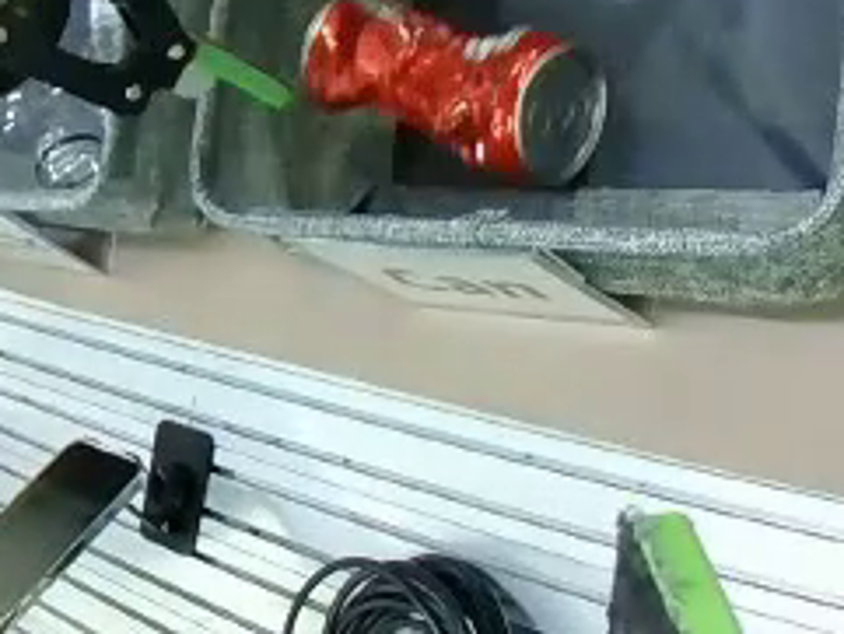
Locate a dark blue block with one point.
can't see any dark blue block
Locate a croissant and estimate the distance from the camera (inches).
not in view
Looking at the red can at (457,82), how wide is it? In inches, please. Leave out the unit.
1.8
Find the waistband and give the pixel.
not found
